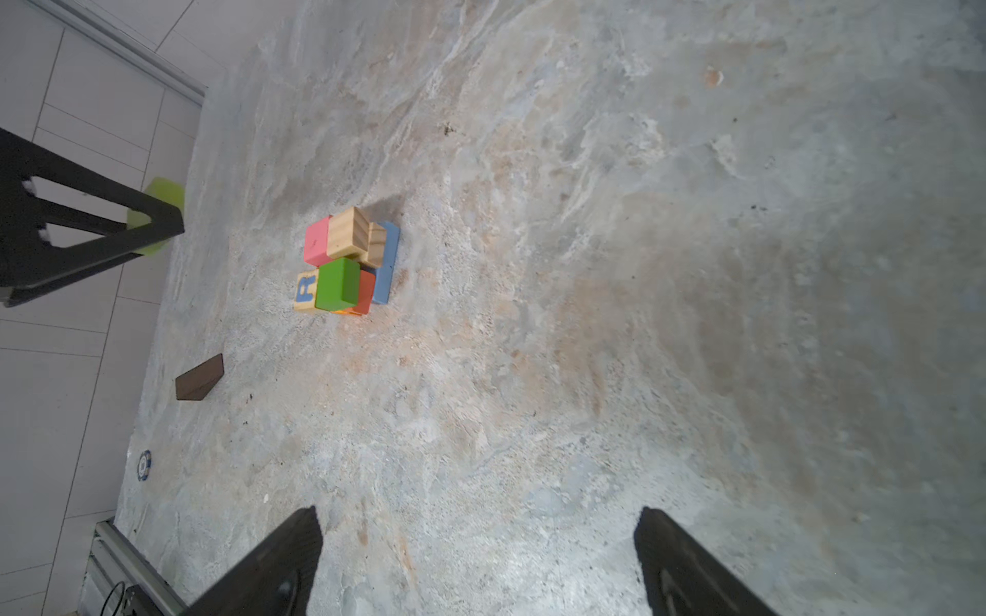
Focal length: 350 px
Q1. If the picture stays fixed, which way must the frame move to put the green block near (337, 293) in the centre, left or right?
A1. Left.

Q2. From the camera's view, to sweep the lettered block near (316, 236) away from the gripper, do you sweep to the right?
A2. No.

